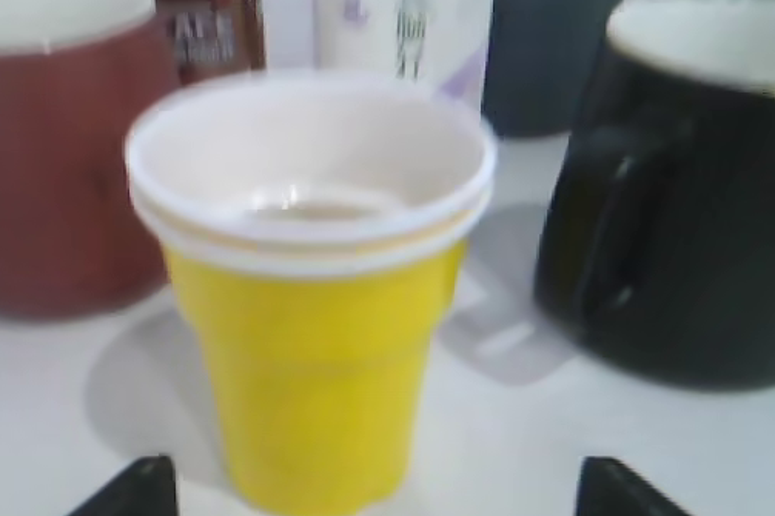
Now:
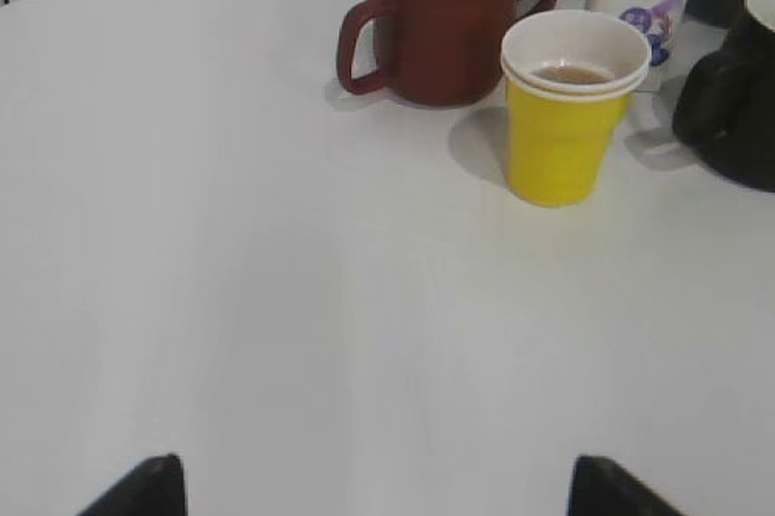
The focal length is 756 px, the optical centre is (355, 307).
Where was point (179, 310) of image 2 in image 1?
out of view
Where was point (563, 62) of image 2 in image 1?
[296, 190]
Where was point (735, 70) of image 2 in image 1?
[650, 166]
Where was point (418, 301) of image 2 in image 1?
out of view
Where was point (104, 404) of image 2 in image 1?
out of view
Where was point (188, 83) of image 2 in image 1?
out of view
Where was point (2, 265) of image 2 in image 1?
out of view
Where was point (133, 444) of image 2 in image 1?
out of view
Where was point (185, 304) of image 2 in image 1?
out of view
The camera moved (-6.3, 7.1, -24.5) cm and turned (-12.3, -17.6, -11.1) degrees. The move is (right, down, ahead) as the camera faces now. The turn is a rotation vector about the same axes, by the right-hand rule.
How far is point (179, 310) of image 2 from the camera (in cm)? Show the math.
In image 1: out of view, so can't triangulate
Estimated depth ≈ 38.3 cm
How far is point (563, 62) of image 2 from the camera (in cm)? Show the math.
In image 1: (296, 190)
Lens distortion: small
Corrected for the turn = (296, 190) rotated by (12.3, 17.6, 11.1) degrees = (578, 22)
Shift in y = 22 − 62 = -40 px
Pixels from centre = 22 − 307 = -285 px
Depth = (focal length × move down − pixels from centre × move ahead) ÷ shift = (756 × 7.1 − (-285) × (-24.5)) ÷ (-40) = (5367.6 − 6982.5) ÷ (-40) = -1614.9 ÷ (-40) = 40.4 cm
